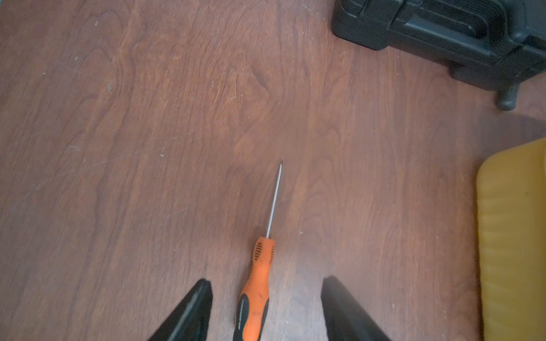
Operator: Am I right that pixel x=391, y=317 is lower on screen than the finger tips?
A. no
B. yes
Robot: B
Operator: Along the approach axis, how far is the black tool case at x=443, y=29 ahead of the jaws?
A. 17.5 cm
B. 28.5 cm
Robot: A
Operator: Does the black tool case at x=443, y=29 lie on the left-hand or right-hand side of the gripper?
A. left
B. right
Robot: B
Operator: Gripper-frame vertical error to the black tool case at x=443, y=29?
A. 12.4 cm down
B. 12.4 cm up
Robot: B
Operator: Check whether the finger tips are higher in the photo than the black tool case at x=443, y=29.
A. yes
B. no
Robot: B
